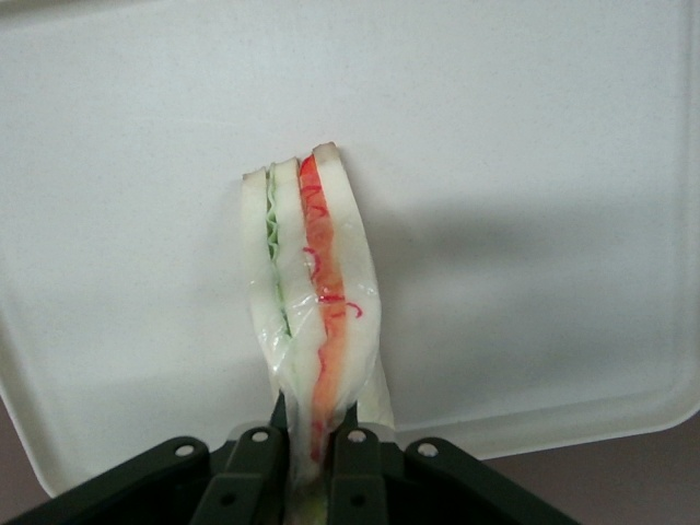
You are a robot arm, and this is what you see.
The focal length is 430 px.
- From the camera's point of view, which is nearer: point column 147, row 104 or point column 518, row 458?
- Point column 147, row 104.
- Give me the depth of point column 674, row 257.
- 8.6 inches.
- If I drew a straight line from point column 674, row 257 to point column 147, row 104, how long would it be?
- 10.8 inches.
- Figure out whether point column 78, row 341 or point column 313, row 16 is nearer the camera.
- Point column 313, row 16.
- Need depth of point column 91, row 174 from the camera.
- 8.1 inches.
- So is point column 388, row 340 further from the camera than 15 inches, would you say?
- No.
